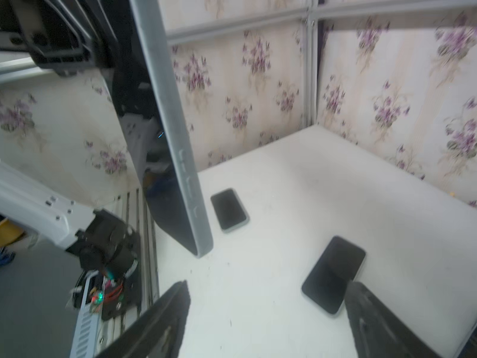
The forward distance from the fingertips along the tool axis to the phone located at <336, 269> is 8.5 in.
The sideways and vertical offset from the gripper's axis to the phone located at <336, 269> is 5.6 in right and 9.6 in down.
